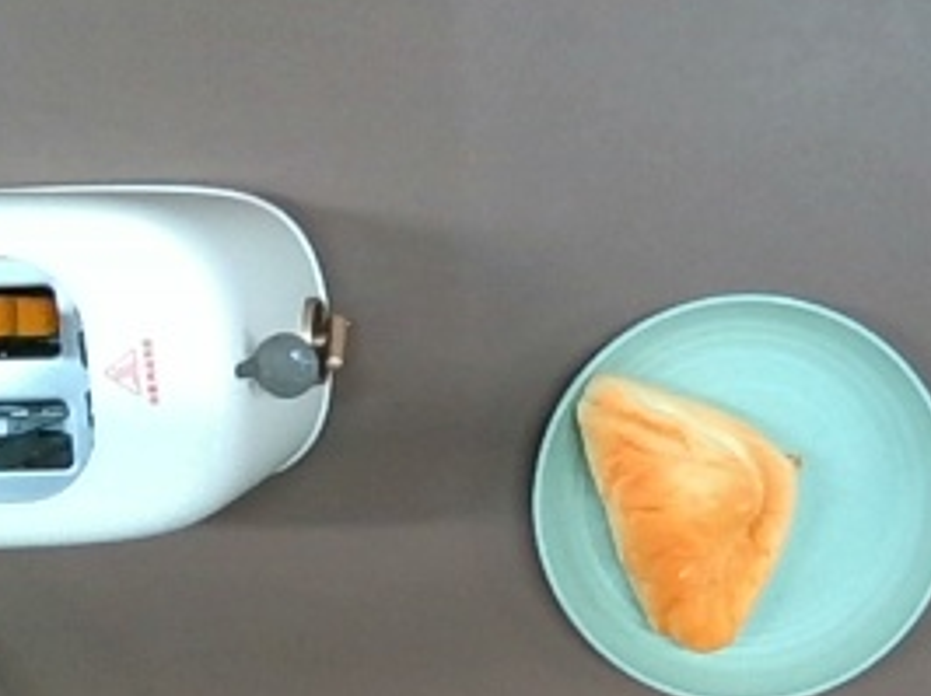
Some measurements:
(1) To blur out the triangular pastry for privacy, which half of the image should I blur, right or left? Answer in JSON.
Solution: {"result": "right"}
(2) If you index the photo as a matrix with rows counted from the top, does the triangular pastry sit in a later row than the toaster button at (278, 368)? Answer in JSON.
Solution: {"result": "yes"}
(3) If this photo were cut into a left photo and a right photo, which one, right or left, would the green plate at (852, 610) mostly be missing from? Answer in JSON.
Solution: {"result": "left"}
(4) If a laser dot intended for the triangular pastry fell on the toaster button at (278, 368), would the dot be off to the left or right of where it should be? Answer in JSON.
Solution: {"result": "left"}
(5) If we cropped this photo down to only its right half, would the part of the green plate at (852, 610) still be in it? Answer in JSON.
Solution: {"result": "yes"}
